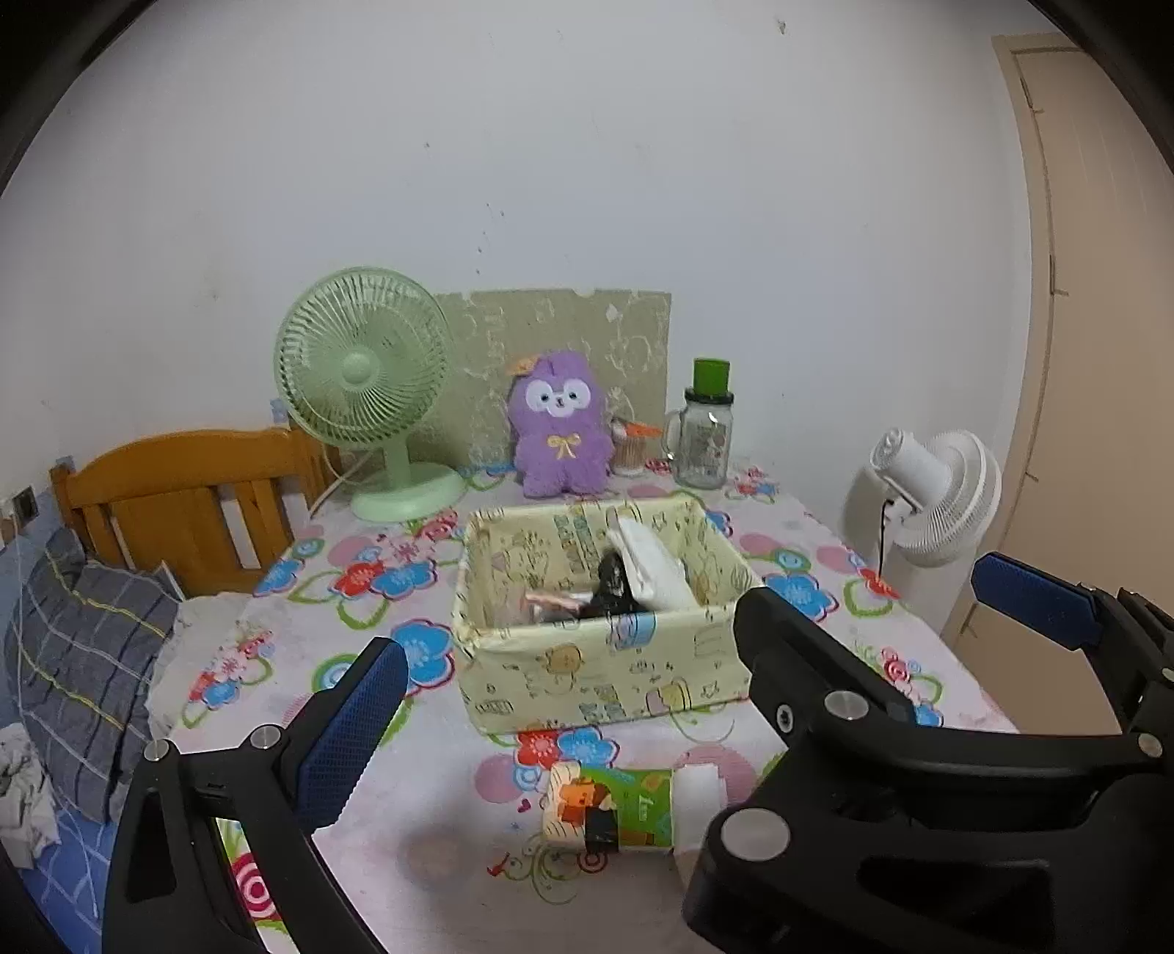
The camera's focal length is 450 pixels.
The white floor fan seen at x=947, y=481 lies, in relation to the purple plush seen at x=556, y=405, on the right side of it in the image.
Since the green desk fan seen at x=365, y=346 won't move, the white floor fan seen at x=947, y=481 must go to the left in the image to meet it.
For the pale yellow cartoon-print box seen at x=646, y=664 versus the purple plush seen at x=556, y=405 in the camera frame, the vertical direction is down.
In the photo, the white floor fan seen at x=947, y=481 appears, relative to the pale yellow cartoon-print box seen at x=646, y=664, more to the right.
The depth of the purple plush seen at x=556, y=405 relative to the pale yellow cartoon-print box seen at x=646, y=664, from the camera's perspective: farther.
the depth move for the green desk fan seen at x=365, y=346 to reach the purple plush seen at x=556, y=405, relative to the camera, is farther
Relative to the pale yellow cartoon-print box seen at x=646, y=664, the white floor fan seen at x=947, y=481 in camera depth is farther.
